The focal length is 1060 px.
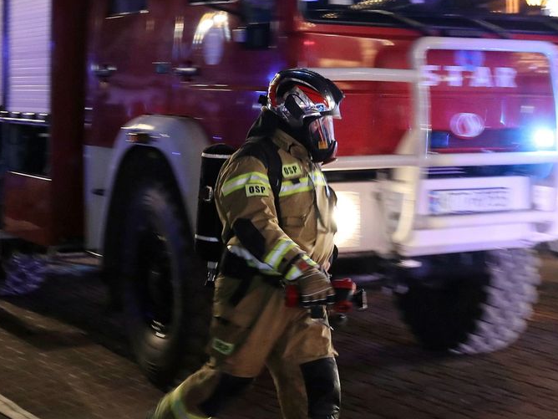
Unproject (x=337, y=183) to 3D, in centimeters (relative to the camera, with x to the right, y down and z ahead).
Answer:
(27, -12, 493)

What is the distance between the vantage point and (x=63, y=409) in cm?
561

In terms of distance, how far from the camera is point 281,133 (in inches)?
164

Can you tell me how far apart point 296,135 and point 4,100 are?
421cm

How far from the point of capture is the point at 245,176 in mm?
4031

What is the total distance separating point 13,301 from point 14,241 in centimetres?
72

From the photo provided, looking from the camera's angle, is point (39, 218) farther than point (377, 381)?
Yes

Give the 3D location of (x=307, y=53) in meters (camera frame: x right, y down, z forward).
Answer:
(0.14, -0.75, 5.01)

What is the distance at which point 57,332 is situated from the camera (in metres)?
7.40

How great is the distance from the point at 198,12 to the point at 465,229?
72.8 inches

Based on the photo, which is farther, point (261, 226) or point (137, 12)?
point (137, 12)

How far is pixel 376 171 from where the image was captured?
506 centimetres

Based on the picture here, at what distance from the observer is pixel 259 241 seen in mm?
3932

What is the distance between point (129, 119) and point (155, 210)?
0.84 m

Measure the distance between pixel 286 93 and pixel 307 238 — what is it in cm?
58

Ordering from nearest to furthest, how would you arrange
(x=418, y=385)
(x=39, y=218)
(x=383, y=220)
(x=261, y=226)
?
(x=261, y=226) → (x=383, y=220) → (x=418, y=385) → (x=39, y=218)

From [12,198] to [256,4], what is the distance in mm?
3240

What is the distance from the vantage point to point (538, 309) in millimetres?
8008

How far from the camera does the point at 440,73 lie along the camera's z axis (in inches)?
209

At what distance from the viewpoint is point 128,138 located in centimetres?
598

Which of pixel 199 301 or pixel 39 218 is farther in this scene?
pixel 39 218

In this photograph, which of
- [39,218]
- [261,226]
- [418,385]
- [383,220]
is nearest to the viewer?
[261,226]

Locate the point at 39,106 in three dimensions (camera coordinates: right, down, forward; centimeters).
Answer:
(-163, -70, 716)
